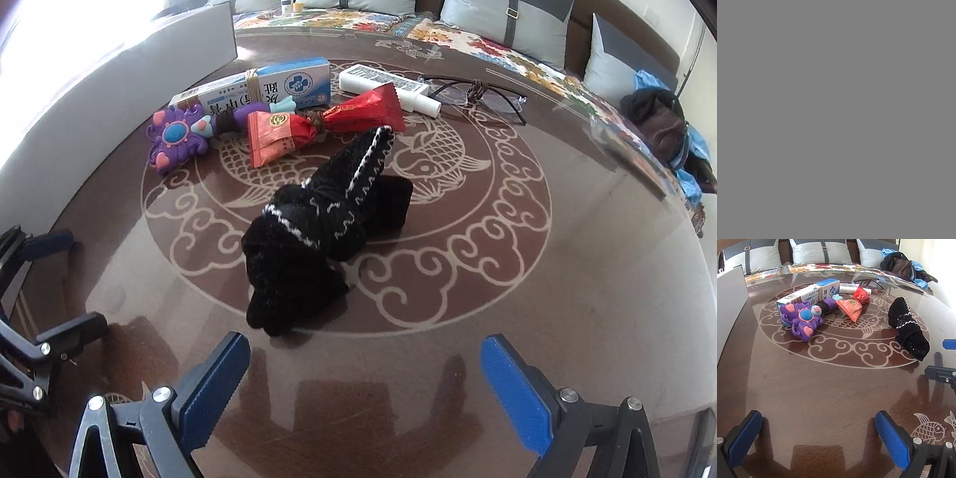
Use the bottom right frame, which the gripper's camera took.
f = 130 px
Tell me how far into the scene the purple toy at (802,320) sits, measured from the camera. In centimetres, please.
About 15.9 cm from the camera.
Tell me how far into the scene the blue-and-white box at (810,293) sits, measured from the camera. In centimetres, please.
About 18.8 cm from the camera.
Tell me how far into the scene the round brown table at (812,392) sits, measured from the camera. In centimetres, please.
About 12.4 cm from the camera.
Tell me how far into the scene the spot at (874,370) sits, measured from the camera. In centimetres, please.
About 15.1 cm from the camera.
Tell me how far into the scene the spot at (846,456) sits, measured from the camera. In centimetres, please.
About 8.8 cm from the camera.
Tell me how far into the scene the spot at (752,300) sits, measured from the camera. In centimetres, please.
About 26.1 cm from the camera.
